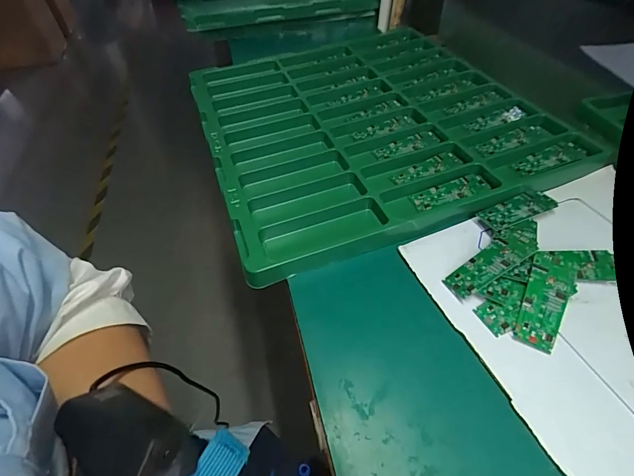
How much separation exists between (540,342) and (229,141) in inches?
14.30

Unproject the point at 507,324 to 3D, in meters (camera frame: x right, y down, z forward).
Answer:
(0.135, 0.061, 0.249)

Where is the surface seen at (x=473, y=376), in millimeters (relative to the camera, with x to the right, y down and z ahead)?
(105, 93, 237)

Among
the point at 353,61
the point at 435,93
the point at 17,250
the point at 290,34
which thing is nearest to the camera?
the point at 17,250

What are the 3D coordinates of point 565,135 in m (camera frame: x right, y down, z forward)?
(0.254, -0.105, 0.361)

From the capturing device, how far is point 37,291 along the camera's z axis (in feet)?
0.71

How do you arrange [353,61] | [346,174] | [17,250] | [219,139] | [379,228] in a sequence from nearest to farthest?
[17,250]
[379,228]
[346,174]
[219,139]
[353,61]

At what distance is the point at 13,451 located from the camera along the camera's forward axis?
0.448 feet

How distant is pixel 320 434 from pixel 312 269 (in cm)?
12.3

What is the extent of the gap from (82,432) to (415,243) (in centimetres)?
25.6

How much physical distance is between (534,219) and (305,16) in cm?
53.9

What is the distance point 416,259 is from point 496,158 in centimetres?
14.9

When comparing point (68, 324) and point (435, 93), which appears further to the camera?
point (435, 93)

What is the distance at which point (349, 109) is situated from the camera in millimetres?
448

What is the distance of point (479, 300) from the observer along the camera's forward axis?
0.26 metres

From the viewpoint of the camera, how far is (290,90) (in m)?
0.48

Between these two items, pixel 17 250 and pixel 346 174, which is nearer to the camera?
pixel 17 250

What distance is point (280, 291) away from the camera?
127.9 centimetres

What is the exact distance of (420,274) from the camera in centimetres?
28.6

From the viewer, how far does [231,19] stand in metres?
0.61

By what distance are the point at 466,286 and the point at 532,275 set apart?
4.8 cm

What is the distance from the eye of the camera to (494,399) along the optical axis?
8.87 inches

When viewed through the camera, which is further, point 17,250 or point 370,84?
point 370,84
